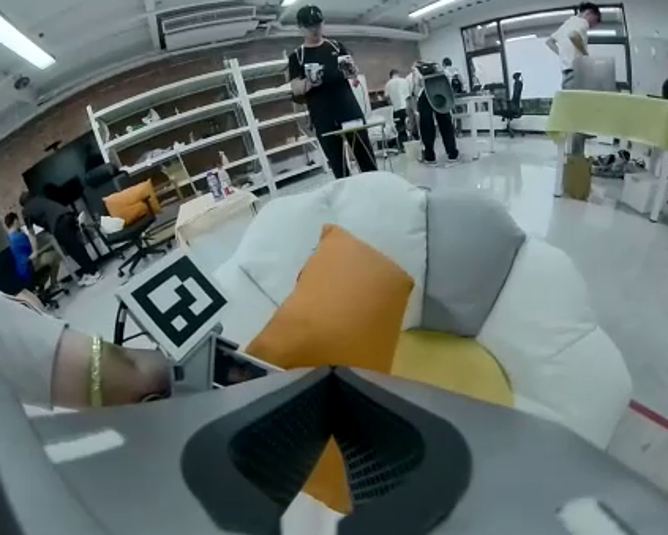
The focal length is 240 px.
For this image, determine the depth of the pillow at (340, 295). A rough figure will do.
30 cm
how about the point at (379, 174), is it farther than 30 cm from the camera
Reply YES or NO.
YES
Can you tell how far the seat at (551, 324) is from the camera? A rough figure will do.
35 cm
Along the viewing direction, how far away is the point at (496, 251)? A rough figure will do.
45 cm
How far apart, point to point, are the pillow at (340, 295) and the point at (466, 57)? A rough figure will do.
653 cm
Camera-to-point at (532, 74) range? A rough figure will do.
300 cm
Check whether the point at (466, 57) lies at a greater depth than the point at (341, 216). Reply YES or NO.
YES
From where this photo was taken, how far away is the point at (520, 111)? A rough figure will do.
323 cm
